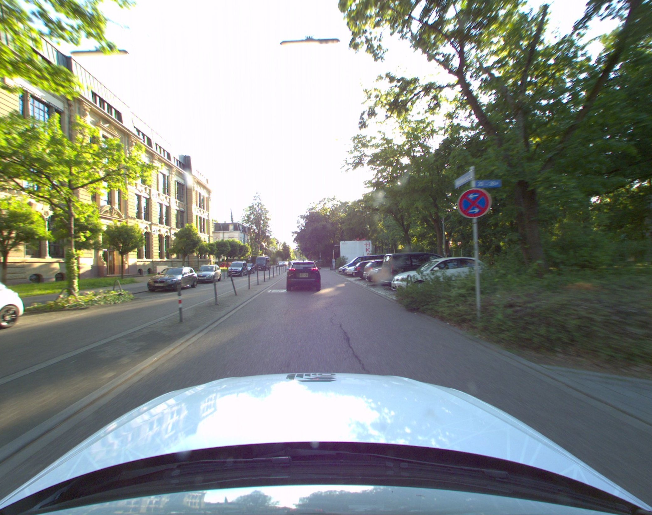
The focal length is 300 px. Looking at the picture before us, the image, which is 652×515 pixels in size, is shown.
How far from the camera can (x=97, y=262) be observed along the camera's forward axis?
1090 inches

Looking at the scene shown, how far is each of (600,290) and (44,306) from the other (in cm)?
1642

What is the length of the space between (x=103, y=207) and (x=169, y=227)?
15303 mm

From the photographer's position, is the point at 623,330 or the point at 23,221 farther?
the point at 23,221

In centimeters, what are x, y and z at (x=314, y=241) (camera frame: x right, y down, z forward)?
(-282, -360, 6667)

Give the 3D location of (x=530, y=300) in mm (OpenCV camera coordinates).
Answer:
(3709, 778, 5779)

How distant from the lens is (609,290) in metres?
5.94

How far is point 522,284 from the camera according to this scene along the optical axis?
777cm

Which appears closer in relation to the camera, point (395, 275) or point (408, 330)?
point (408, 330)

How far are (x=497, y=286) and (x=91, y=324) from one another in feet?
34.1

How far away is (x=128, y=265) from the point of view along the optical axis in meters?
32.6

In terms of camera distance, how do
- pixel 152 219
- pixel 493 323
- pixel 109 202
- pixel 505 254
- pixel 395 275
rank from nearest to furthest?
pixel 493 323
pixel 505 254
pixel 395 275
pixel 109 202
pixel 152 219

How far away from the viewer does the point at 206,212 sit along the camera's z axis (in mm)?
57910

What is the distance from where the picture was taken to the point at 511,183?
842cm

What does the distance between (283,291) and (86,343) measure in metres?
9.48

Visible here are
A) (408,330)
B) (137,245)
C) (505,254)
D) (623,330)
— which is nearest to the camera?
(623,330)

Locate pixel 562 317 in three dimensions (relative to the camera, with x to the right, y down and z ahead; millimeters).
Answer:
(3684, 937, 4991)

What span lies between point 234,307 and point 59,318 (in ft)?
17.5

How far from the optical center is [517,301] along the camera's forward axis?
591cm

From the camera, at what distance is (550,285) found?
7.19 m

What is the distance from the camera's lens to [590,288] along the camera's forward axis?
250 inches

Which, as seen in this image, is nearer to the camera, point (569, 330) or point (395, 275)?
point (569, 330)

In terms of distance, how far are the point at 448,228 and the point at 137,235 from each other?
33.6 meters
